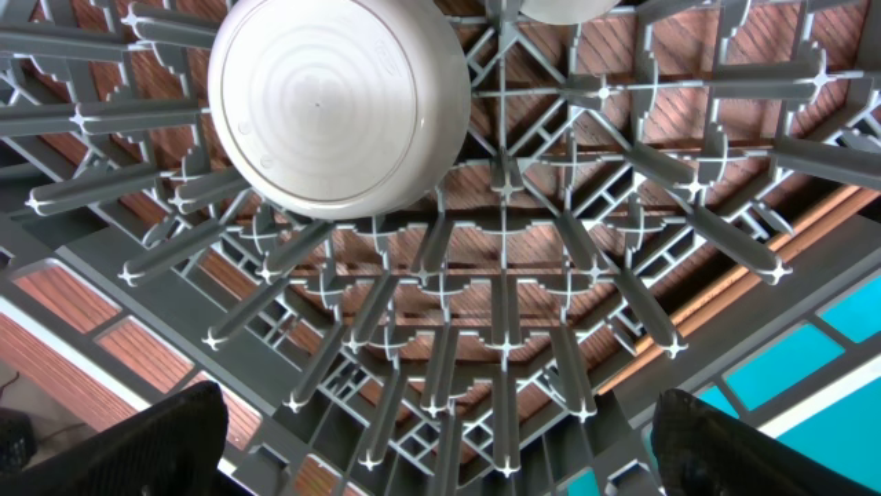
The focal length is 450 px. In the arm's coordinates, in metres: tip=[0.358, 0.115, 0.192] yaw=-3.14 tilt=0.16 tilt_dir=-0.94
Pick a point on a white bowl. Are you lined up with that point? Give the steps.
White bowl: pixel (340, 84)
Spot straight below the gripper: (470, 205)
Gap right in the picture ≈ -0.049 m
Gap up in the picture ≈ 0.067 m
Picture right, in the arm's axes = (cos(yaw), sin(yaw)) = (cos(-3.14), sin(-3.14)) = (-1.000, -0.002)
Picture up, in the arm's axes = (-sin(yaw), cos(yaw)) = (0.002, -1.000)
Move = gap right × picture right + gap up × picture up = -0.049 × (-1.000, -0.002) + 0.067 × (0.002, -1.000) = (0.049, -0.067) m
Goal = tip + move = (0.358, 0.115) + (0.049, -0.067) = (0.407, 0.048) m
Length of the move = √(0.049² + (-0.067)²) = 0.083 m
Lined up (within 0.02 m)? 0.083 ≥ 0.02, so no
